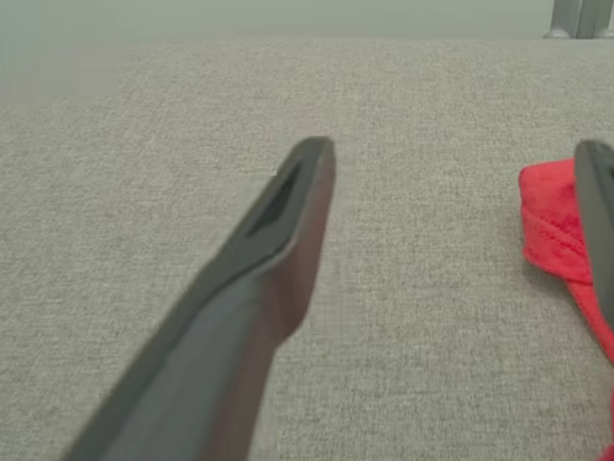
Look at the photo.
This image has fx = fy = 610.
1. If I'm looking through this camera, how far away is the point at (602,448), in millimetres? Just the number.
192
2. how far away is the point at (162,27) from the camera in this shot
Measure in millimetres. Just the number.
768
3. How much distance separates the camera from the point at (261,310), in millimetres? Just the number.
81
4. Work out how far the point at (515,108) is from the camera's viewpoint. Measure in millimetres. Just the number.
329
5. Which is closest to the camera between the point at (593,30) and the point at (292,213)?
point at (292,213)
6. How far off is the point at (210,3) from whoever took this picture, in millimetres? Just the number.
736
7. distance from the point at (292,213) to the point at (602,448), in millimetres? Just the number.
159
